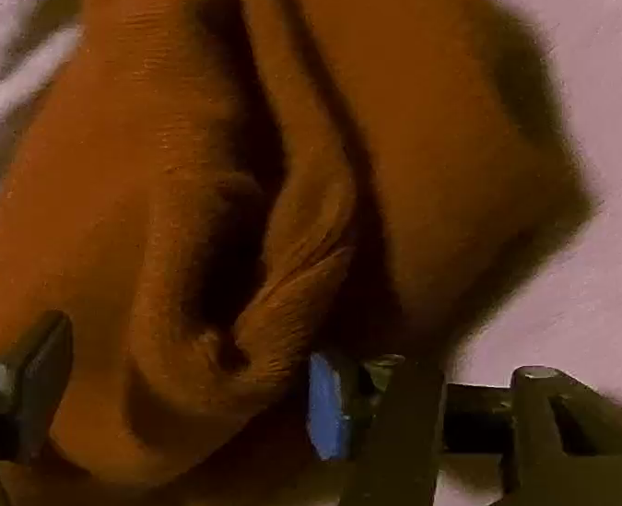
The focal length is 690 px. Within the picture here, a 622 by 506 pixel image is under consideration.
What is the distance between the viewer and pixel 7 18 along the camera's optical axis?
344 millimetres

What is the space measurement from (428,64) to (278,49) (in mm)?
38

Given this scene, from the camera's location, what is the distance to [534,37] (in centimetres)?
15.0

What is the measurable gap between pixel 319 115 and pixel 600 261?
0.212 feet

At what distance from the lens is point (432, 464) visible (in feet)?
0.25

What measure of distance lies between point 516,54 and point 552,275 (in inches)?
2.08

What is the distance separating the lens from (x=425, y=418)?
0.09 metres

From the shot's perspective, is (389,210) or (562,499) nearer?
(562,499)

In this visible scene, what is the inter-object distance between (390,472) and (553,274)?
0.08m

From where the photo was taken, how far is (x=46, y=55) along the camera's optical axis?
1.171ft

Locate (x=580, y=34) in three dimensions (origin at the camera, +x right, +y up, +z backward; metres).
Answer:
(0.062, 0.046, -0.139)

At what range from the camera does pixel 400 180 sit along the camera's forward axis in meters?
0.12

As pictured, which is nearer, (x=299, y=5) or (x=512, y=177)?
(x=512, y=177)

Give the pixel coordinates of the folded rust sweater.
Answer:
[257, 135]

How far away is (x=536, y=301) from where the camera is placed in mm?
140

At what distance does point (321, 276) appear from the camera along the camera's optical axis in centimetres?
12.4

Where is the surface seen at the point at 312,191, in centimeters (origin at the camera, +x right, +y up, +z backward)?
(0.0, 1.2, -13.1)
